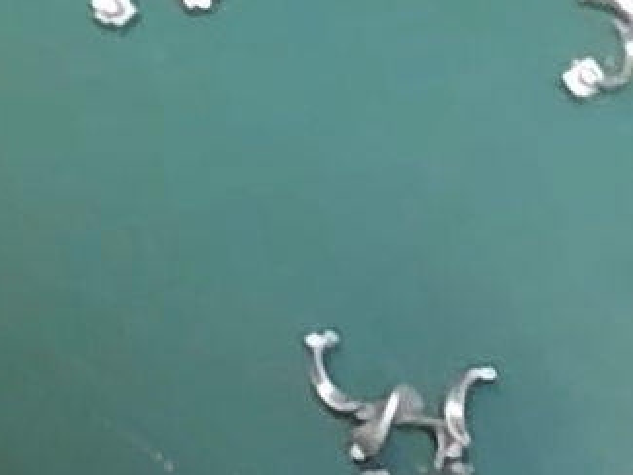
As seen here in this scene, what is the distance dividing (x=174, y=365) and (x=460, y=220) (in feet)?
0.235

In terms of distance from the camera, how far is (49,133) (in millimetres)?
330

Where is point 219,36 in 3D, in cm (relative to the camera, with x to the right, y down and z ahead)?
(-2.3, -4.7, 33.8)

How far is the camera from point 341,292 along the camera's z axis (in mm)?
317

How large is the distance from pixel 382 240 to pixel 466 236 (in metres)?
0.019

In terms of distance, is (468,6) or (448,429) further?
(468,6)

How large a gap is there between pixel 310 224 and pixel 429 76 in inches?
1.80

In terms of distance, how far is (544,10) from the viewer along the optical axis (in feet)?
1.107

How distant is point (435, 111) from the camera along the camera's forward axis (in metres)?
0.331

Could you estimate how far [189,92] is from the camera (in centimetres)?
33.3

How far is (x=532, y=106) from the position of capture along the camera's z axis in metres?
0.332

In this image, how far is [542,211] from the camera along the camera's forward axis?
0.323 metres

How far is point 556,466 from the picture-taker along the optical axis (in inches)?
12.03

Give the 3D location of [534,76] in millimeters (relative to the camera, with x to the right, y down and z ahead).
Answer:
(51, -38, 333)

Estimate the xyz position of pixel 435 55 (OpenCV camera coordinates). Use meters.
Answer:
(0.028, -0.043, 0.334)

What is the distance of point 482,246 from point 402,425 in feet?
0.148

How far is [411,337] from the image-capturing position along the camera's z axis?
31.2 centimetres
